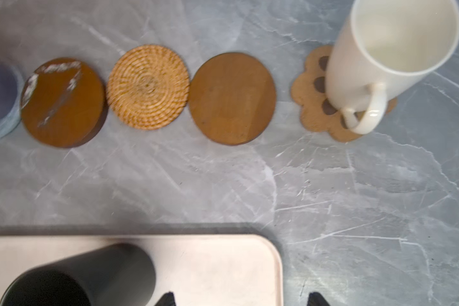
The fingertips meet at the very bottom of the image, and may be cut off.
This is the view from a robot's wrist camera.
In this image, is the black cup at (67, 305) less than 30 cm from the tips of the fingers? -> yes
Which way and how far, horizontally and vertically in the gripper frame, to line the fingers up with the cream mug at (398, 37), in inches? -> Aligning the claw with the cream mug at (398, 37) in the tool frame takes 6 in to the right and 4 in up.
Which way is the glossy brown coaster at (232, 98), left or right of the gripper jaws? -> Hmm, left.
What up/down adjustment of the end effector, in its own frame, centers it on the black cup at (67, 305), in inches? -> For the arm to point straight at the black cup at (67, 305), its up/down shift in the gripper frame is 5 in down.
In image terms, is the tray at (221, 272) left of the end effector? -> yes
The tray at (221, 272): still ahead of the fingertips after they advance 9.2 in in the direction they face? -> no
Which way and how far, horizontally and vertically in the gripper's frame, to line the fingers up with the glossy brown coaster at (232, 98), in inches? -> Shift 1 in to the left and 2 in up.
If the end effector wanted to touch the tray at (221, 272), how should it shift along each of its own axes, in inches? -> The hand-frame displacement from the fingertips to the tray at (221, 272) is 1 in to the left, 4 in down and 5 in forward.
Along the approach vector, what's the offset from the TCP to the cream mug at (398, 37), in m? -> About 0.18 m, forward only.
